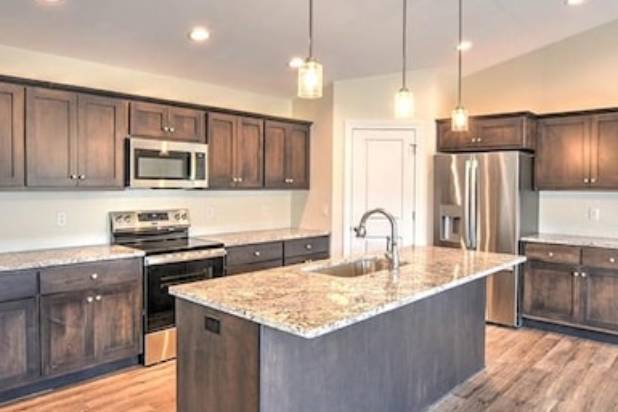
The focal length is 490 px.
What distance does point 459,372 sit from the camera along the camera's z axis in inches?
138

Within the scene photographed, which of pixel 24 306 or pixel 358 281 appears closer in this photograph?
pixel 358 281

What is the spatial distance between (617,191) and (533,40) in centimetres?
168

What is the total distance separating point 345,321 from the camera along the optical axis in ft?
6.25

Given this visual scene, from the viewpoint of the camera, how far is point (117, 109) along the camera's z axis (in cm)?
383

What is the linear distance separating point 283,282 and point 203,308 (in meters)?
0.45

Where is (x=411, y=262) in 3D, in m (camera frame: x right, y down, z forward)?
(0.67, 0.37, 3.23)

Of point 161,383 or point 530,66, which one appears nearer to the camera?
point 161,383

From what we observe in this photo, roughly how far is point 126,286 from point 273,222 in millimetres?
2360

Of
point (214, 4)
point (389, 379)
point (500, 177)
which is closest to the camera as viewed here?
point (389, 379)

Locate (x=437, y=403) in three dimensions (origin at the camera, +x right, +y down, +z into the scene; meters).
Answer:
(0.83, 1.28, 3.23)

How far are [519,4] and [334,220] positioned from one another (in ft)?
9.01

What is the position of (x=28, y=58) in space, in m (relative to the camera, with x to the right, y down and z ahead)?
(-2.19, -1.15, 3.64)

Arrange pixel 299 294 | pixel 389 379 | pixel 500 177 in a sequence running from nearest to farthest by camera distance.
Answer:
1. pixel 299 294
2. pixel 389 379
3. pixel 500 177

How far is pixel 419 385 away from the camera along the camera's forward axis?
306 cm

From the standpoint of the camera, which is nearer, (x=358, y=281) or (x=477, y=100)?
(x=358, y=281)

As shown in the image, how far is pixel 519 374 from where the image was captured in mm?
3791

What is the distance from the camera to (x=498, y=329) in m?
4.93

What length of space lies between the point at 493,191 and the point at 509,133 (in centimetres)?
61

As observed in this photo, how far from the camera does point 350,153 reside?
545 cm

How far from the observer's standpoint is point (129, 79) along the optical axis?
429cm

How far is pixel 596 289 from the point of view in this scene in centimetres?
455

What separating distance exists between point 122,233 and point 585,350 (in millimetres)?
4137
